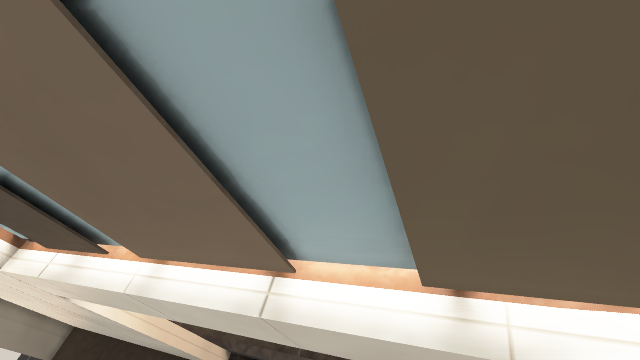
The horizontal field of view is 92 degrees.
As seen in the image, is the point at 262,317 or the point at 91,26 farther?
the point at 262,317

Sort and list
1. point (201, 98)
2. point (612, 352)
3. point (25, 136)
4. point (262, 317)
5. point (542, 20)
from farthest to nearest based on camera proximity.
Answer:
point (262, 317), point (25, 136), point (612, 352), point (201, 98), point (542, 20)

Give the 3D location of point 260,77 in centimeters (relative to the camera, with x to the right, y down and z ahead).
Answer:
(-4.2, -7.2, 21.8)

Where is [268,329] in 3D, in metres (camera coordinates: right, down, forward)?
(-0.079, 0.230, 0.480)

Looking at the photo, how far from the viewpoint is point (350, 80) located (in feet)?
0.661

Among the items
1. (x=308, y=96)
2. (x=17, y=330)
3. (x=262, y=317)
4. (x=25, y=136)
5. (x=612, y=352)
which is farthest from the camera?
(x=17, y=330)

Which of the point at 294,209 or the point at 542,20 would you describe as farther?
the point at 294,209

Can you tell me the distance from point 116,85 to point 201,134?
0.073 metres

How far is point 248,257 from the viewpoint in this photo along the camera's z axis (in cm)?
43.5

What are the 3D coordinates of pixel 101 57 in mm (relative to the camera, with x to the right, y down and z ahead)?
(-150, -84, 214)

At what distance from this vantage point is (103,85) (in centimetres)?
23.6

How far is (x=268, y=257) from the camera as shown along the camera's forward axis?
0.416 meters

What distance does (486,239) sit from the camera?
26.2 cm

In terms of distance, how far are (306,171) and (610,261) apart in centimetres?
25.2

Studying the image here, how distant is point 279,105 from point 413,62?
107mm

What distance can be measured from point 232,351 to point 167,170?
139.8cm

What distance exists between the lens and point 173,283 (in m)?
0.533

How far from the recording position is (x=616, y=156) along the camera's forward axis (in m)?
0.172

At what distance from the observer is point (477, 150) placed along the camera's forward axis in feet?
0.635

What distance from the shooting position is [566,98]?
6.11 inches

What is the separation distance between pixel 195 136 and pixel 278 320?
10.67 inches

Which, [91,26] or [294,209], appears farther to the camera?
[294,209]

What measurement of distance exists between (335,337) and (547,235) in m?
0.282
